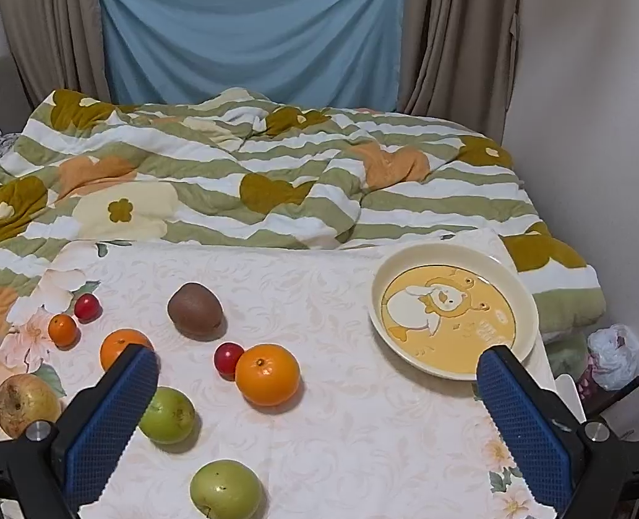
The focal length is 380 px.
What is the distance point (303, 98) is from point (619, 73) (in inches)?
50.12

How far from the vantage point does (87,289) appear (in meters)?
0.436

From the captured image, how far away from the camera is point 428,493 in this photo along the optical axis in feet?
0.905

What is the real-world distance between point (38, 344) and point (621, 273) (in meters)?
1.153

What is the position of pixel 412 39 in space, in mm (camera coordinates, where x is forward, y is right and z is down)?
(1259, 365, -845)

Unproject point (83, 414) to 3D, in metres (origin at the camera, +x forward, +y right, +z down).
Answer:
(0.071, -0.055, 0.037)

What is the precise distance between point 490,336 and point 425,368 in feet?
0.368

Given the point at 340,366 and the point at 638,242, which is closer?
the point at 340,366

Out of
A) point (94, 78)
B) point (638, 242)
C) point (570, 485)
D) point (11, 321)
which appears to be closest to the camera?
point (570, 485)

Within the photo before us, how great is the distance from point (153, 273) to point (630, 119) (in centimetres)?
105.2

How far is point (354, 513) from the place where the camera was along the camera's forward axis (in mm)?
265

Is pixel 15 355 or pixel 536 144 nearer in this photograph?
pixel 15 355

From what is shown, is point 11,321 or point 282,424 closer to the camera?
point 282,424

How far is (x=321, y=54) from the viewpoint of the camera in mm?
1438

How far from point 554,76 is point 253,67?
1.196m

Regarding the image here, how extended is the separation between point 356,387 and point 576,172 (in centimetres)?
97.2

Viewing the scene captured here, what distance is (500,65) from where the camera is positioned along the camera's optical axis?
119.7 centimetres

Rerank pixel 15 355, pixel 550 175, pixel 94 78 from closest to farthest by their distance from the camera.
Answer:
pixel 15 355 → pixel 550 175 → pixel 94 78

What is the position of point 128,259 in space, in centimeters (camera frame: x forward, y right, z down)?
(48.1, -26.5, 0.2)

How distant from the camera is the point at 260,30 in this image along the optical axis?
53.68 inches

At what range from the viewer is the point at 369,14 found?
1.321 meters

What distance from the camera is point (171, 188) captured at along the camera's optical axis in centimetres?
86.4

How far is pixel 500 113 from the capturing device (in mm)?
1314
